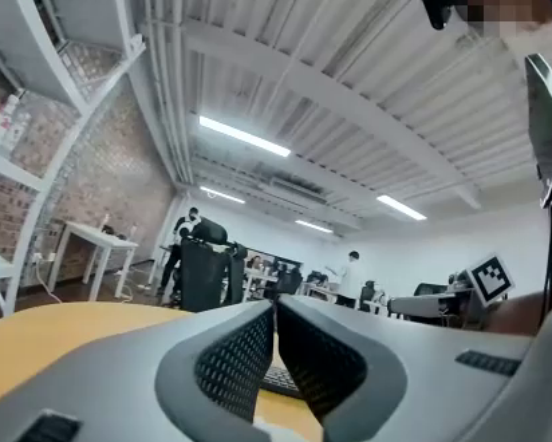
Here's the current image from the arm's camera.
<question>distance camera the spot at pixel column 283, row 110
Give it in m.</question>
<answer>About 2.390 meters.</answer>
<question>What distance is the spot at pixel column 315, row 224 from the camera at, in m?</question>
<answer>About 4.772 meters.</answer>
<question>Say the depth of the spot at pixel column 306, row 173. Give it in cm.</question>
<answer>About 350.4 centimeters.</answer>
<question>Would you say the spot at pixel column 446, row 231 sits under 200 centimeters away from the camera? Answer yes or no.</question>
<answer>No.</answer>
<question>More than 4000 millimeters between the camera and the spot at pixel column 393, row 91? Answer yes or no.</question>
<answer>No.</answer>
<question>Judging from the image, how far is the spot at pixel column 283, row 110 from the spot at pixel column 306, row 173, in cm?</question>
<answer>About 133.5 centimeters.</answer>
